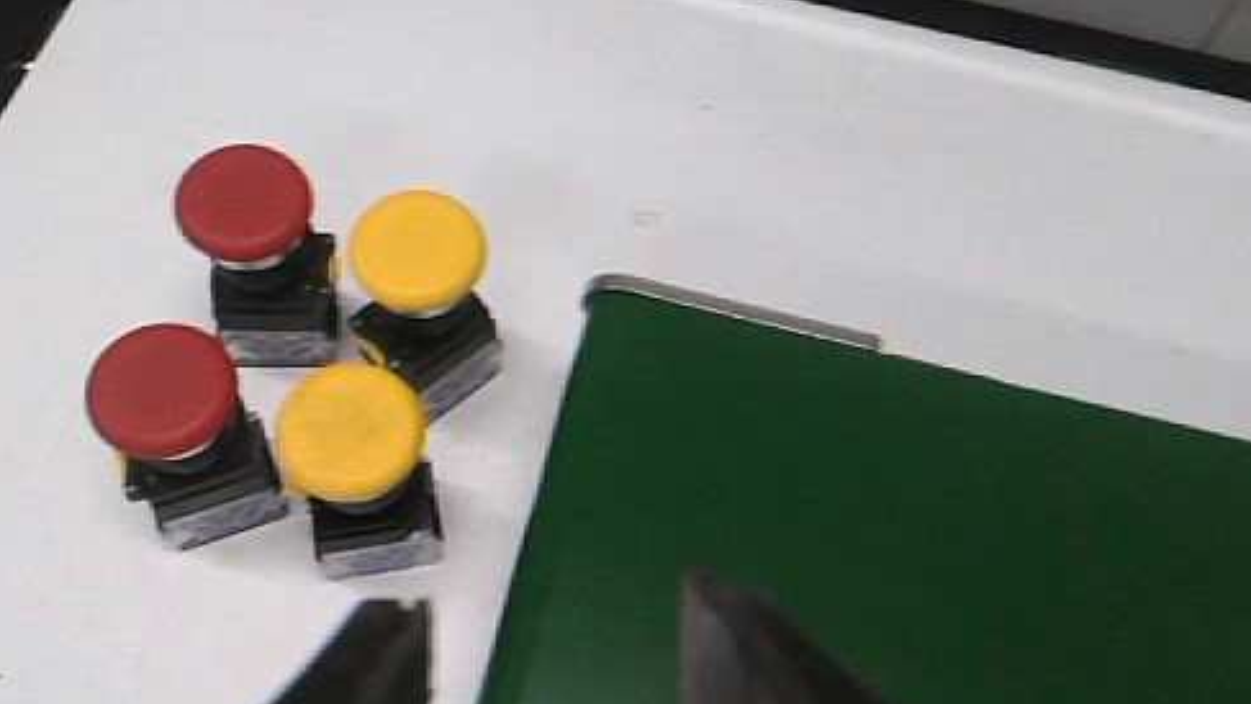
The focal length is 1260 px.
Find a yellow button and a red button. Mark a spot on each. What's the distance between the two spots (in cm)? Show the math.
Yellow button: at (417, 250), depth ≈ 34.2 cm
Red button: at (160, 391), depth ≈ 32.1 cm
Gap in the image plane ≈ 7.4 cm
Depth gap = 34.2 - 32.1 = 2.1 cm
Straight-line distance = √(gap in the image plane² + depth gap²) = √(7.4² + 2.1²) = 7.7 cm
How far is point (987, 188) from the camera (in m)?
0.449
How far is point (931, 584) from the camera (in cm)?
31.0
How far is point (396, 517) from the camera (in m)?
0.350
